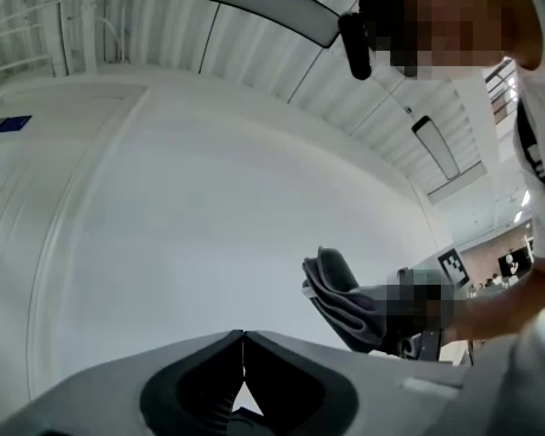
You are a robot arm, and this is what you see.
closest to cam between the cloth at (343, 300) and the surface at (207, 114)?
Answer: cloth at (343, 300)
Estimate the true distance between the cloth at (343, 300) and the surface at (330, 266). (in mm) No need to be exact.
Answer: 48
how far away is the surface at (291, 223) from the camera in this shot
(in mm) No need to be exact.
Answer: 760
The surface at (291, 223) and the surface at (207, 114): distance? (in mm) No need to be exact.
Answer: 726
